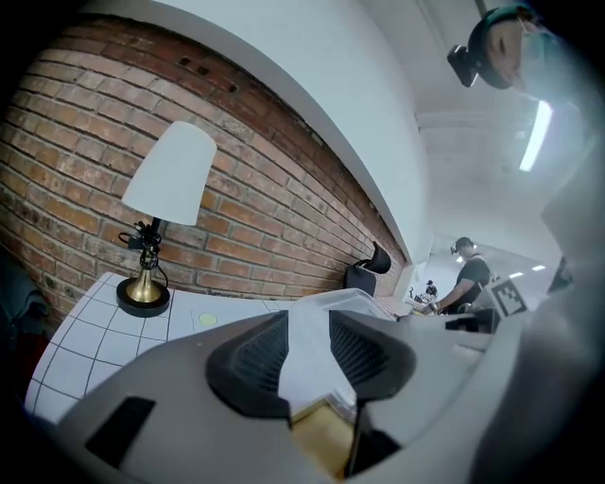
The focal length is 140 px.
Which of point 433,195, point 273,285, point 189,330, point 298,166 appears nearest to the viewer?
point 189,330

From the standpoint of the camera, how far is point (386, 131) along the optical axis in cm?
63.9

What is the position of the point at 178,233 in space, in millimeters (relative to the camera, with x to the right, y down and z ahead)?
(-353, -26, 322)

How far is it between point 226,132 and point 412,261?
2689 millimetres

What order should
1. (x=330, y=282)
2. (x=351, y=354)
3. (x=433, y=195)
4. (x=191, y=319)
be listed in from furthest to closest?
1. (x=433, y=195)
2. (x=330, y=282)
3. (x=191, y=319)
4. (x=351, y=354)

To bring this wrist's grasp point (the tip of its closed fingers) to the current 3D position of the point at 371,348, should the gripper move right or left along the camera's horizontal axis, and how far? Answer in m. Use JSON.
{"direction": "right", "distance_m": 0.029}

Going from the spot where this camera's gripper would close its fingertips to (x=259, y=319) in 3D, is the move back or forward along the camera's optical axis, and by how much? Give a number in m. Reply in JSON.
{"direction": "back", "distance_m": 0.019}

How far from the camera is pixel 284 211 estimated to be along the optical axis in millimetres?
527

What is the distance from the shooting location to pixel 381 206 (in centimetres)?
84.9

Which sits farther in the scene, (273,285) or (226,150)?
(273,285)

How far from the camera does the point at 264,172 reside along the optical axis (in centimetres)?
44.2

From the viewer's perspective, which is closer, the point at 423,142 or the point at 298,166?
the point at 298,166

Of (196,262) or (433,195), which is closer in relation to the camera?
(196,262)

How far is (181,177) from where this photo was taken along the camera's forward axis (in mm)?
190

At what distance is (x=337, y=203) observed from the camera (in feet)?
2.339

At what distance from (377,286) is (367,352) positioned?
5.461 feet

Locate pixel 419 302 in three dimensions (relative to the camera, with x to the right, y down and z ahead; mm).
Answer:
(2389, 1251, 2377)

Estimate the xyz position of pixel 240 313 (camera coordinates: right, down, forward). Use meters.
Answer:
(-0.192, 0.214, 0.381)

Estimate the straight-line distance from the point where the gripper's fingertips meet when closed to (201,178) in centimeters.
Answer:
30.5

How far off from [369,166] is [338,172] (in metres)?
0.150

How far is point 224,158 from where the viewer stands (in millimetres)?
353

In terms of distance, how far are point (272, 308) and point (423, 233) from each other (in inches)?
111.20

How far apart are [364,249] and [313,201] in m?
0.627

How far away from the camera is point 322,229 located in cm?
68.5

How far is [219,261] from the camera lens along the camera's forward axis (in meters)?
0.416

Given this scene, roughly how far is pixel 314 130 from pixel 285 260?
0.567 m

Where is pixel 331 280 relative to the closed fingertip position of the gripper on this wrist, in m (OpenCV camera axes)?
(0.152, 0.176, 0.722)
